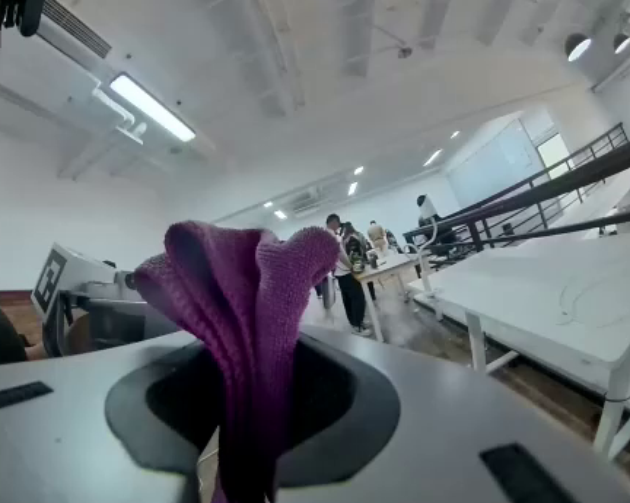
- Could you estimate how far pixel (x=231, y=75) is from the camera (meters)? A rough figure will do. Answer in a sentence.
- Measured from the camera, pixel (x=231, y=75) is 2.08 meters away.
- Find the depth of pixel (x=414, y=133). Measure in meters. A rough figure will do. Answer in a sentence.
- The z-distance from the camera to pixel (x=414, y=133) is 3.25 meters.
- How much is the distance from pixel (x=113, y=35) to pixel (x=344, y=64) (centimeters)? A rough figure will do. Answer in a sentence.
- The straight-line distance between pixel (x=113, y=35) and pixel (x=344, y=64) is 316 centimeters.
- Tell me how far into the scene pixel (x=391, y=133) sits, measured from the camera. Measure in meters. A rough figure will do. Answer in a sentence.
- Pixel (x=391, y=133) lies at roughly 3.27 meters from the camera.
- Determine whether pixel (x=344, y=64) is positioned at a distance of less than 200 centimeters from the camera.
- nope
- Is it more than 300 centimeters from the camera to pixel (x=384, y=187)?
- yep
